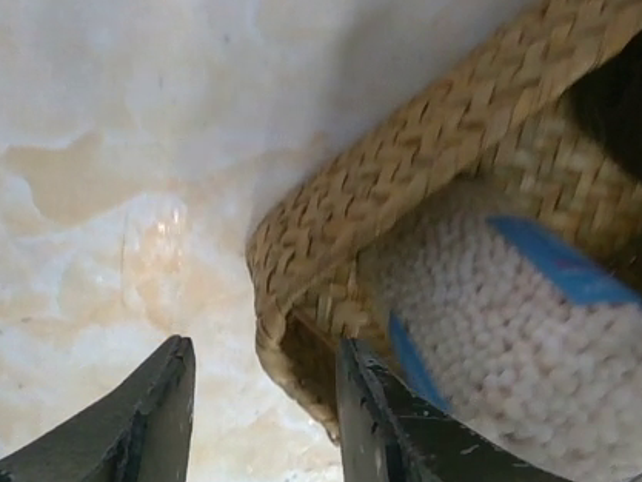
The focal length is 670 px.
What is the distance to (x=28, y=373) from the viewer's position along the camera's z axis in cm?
23.1

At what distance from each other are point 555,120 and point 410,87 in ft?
0.17

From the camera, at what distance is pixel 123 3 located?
0.19 meters

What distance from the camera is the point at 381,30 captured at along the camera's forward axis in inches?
8.09

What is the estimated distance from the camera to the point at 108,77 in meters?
0.20

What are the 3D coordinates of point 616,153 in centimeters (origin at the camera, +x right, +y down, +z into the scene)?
(9.2, -2.7, 21.7)

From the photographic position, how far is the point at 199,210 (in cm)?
21.8

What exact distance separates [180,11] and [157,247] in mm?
76

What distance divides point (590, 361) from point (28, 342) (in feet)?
0.59

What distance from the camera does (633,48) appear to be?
19.8cm

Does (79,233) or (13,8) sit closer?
(13,8)

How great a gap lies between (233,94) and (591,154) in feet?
0.40

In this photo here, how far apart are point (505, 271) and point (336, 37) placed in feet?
0.29

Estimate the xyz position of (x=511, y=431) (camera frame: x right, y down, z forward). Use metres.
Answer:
(0.040, 0.041, 0.143)

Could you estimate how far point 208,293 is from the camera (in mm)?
231

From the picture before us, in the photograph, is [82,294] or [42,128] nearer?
[42,128]

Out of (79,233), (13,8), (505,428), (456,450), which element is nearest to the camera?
(456,450)

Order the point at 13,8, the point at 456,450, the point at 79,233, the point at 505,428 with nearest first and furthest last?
the point at 456,450 → the point at 505,428 → the point at 13,8 → the point at 79,233

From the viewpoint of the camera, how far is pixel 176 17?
19.3 cm

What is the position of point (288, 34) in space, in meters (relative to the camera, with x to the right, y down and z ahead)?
(-0.010, -0.062, 0.201)

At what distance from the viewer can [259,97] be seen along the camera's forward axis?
8.15 inches

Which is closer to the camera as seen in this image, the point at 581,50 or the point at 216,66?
the point at 581,50

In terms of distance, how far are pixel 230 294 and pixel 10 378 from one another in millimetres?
86
